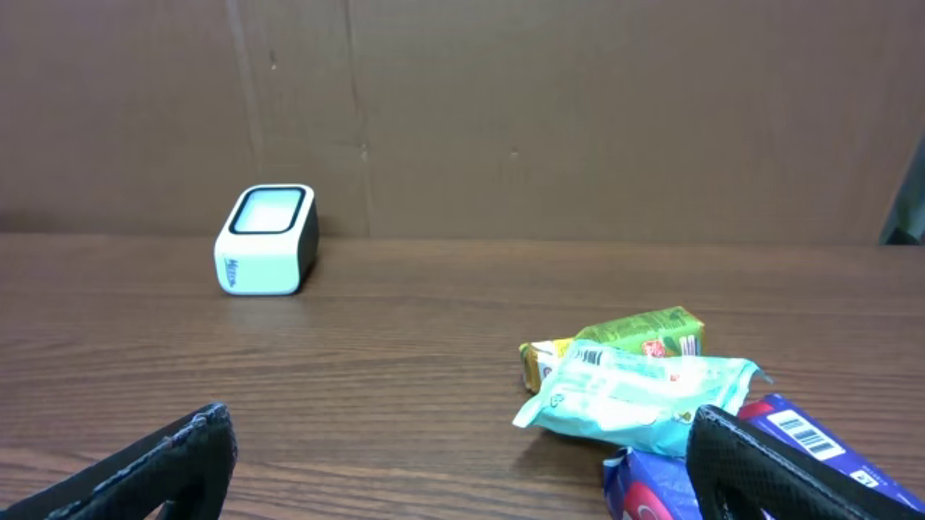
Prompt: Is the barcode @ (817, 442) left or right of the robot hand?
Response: right

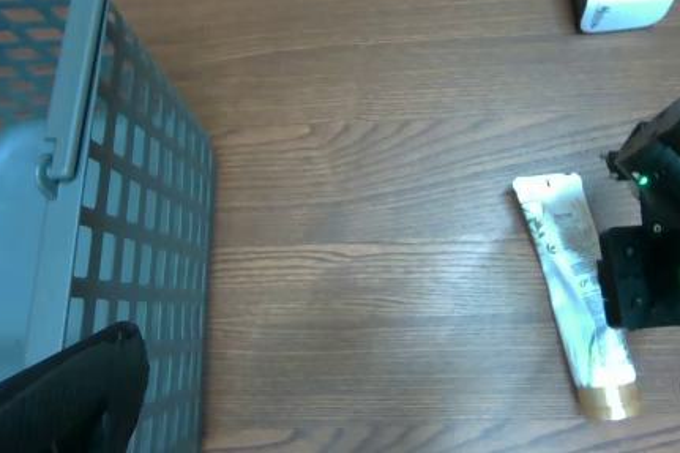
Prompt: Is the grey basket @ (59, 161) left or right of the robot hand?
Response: left

